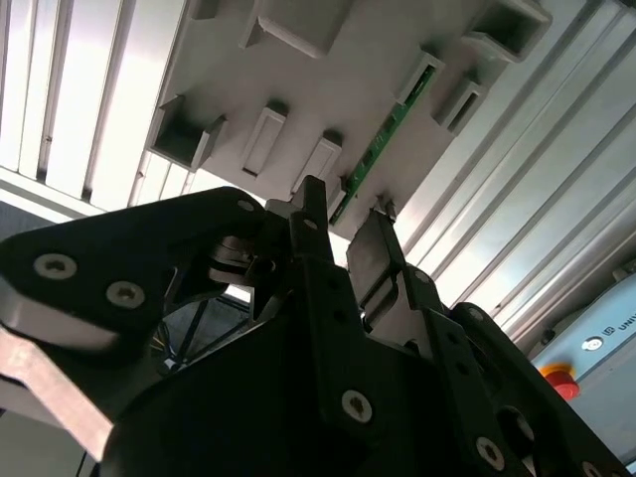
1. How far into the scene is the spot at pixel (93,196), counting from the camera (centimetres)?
Somewhere near 34.9 cm.
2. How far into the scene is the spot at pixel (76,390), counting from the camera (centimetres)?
Somewhere near 6.2 cm.
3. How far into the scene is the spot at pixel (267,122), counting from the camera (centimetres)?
Somewhere near 29.1 cm.
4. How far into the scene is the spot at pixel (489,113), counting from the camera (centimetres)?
Somewhere near 29.4 cm.
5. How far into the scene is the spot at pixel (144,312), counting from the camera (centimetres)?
Somewhere near 6.9 cm.
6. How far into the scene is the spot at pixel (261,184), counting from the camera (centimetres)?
Somewhere near 32.6 cm.
